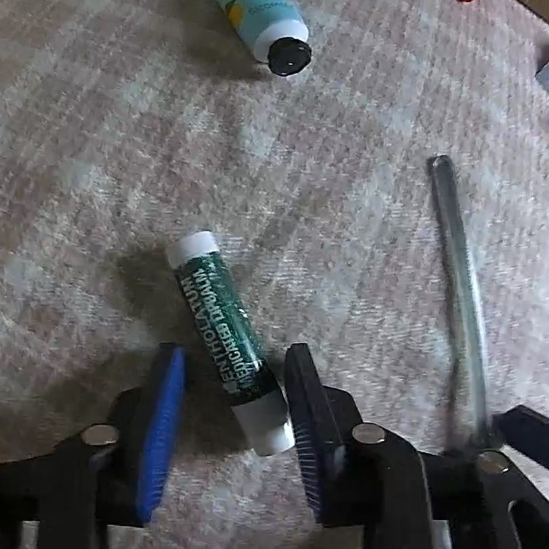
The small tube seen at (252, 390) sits 0.10 m from the camera.
